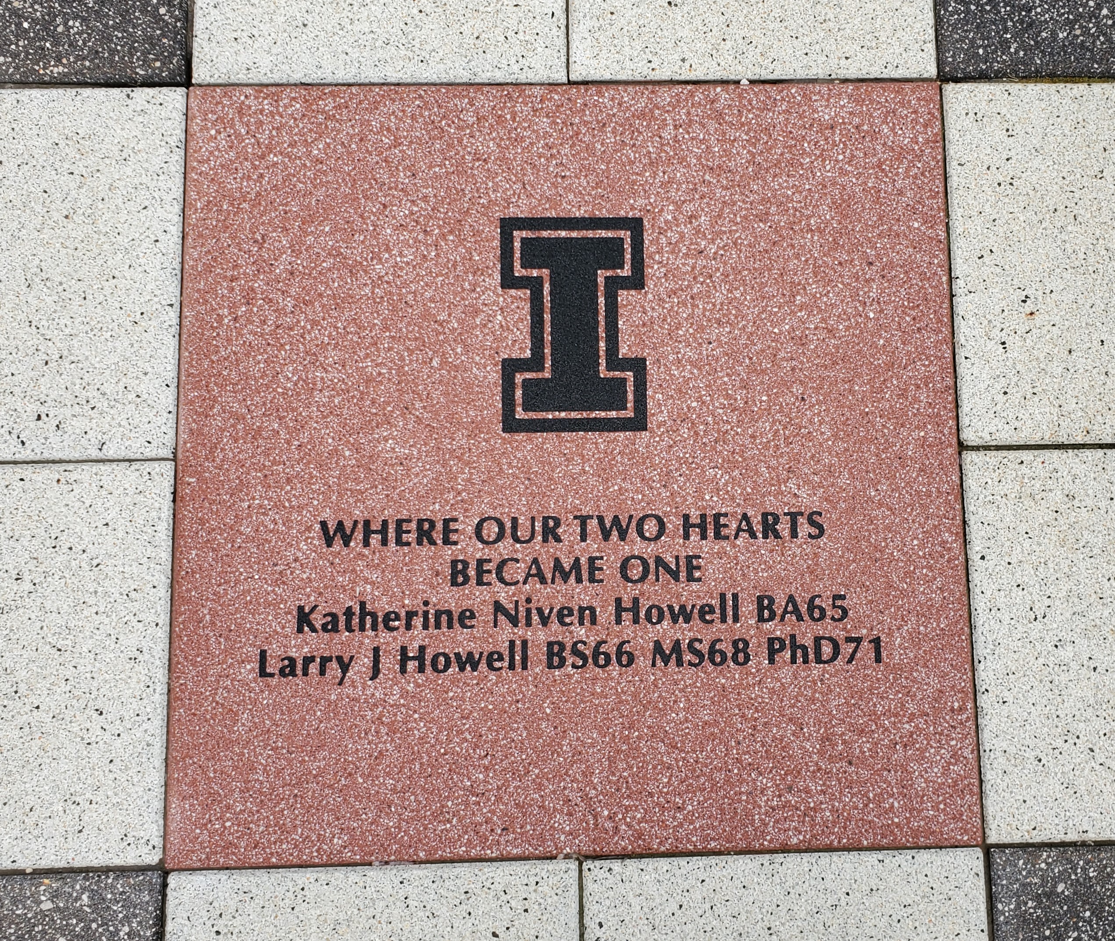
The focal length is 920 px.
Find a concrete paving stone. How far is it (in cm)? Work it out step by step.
Location: (690, 400)
Edges: (177, 523), (952, 428)
Span in pixels = sqrt((952 - 177)^2 + (523 - 428)^2) = 781 px
True span: about 60.0 cm
Distance = focal length * true span / span in pixels = 920 * 60.0 / 781 = 70.7 cm
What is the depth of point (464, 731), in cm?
68.8
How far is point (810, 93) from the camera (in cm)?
72.9
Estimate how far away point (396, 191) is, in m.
0.721
